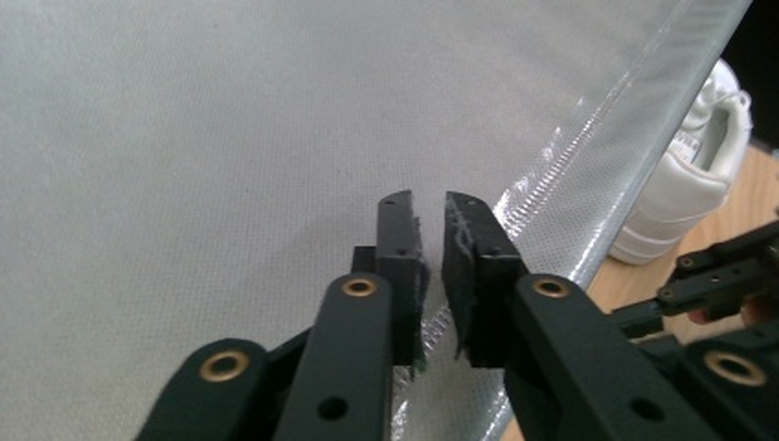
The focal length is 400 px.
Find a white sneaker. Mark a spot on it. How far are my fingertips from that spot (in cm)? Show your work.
Where the fingertips would meet: at (425, 227), depth ~ 11.2 cm
White sneaker: at (686, 190), depth ~ 26.9 cm
Forward = object depth - fingertip depth = 26.9 - 11.2 = 15.7 cm
Right of the fingertips ~ 19.2 cm
Down from the fingertips ~ -2.3 cm
Straight-line distance = sqrt(forward**2 + right**2 + down**2) = sqrt(15.7**2 + 19.2**2 + (-2.3)**2) = 24.9 cm
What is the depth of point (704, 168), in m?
0.322
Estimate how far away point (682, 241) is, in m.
0.363
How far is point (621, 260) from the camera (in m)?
0.334
